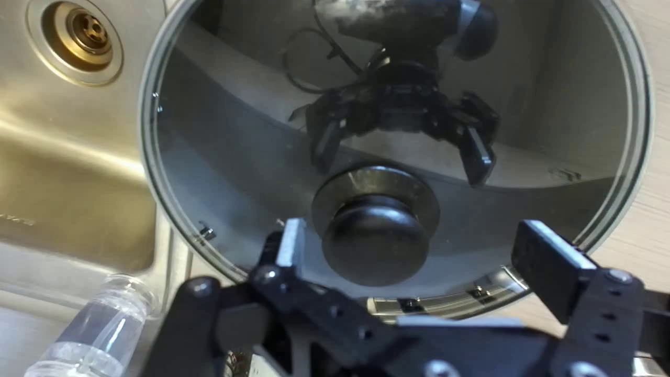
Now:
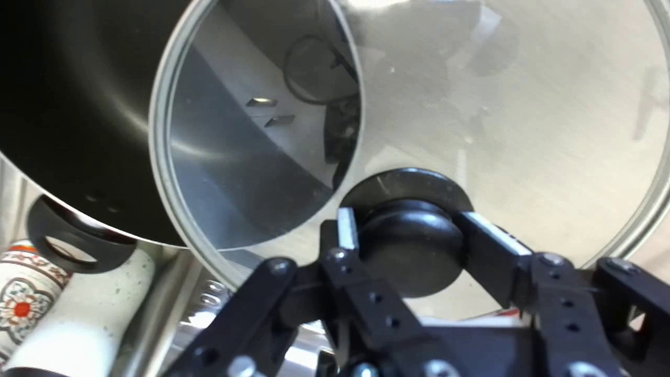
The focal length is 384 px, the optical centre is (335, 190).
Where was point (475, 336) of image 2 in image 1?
on the gripper
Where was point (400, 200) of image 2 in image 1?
moved
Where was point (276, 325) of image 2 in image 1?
on the gripper
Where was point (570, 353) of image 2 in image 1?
on the gripper
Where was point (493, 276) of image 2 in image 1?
on the gripper
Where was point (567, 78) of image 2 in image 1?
out of view
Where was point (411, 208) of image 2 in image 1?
moved
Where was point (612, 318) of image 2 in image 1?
on the gripper
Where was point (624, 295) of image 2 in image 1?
on the gripper
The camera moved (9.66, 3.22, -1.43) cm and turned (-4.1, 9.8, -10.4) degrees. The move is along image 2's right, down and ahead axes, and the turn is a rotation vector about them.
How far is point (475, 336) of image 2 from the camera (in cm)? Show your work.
Match in image 1: it moves with the camera, so can't triangulate
Estimated depth ≈ 9.2 cm
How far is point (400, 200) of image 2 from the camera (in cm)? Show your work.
Match in image 1: it moved, so can't triangulate
Estimated depth ≈ 16.1 cm
